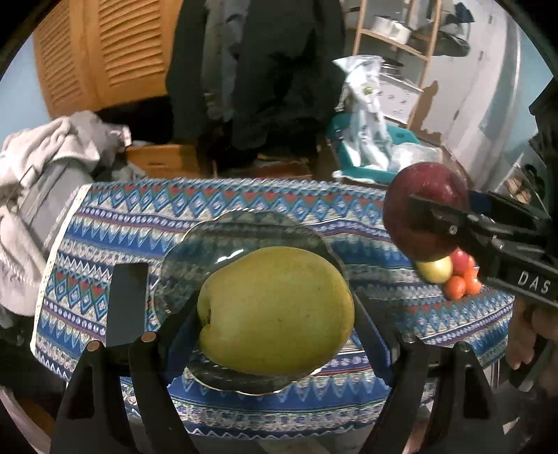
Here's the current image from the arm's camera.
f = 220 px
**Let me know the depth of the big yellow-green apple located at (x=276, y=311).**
Somewhere near 7.3 cm.

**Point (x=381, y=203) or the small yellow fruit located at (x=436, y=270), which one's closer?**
The small yellow fruit located at (x=436, y=270), I think.

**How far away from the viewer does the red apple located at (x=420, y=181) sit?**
It's roughly 10.9 cm from the lens.

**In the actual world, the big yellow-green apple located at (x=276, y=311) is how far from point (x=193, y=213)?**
Straight line: 31.3 cm.

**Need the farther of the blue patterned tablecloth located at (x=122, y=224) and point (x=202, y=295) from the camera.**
The blue patterned tablecloth located at (x=122, y=224) is more distant.

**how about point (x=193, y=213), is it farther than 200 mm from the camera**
yes

